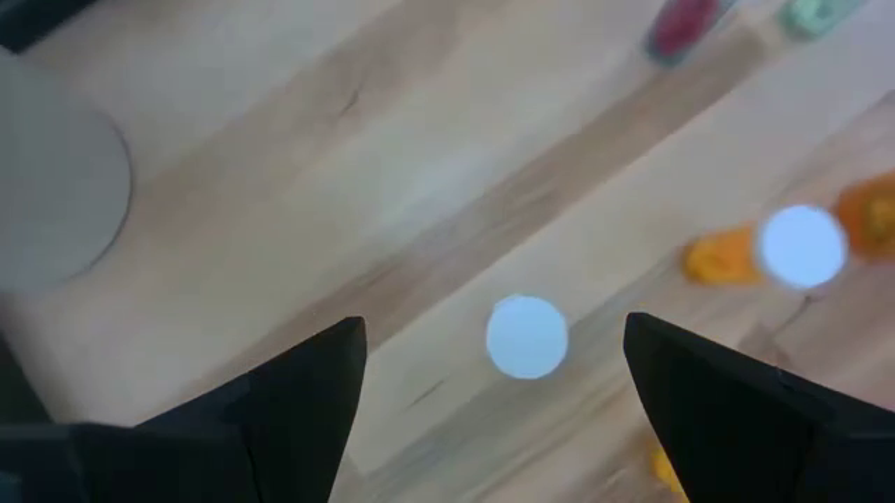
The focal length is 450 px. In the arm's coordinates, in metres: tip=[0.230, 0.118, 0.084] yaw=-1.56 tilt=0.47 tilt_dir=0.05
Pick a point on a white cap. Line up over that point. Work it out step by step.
White cap: at (526, 341)
Spot straight below the gripper: (483, 327)
Gap right in the picture: about 0.015 m
Gap up in the picture: about -0.005 m
Picture right, in the arm's axes = (cos(yaw), sin(yaw)) = (cos(-1.56), sin(-1.56)) = (0.011, -1.000)
Picture up, in the arm's axes = (-sin(yaw), cos(yaw)) = (1.000, 0.011)
Move = gap right * picture right + gap up * picture up = 0.015 * (0.011, -1.000) + (-0.005) * (1.000, 0.011) = (-0.005, -0.015) m
Goal = tip + move = (0.230, 0.118) + (-0.005, -0.015) = (0.225, 0.103) m
Length of the move = sqrt((-0.005)^2 + (-0.015)^2) = 0.016 m
Lined up before the move (within 0.02 m)? 0.016 < 0.02, so yes
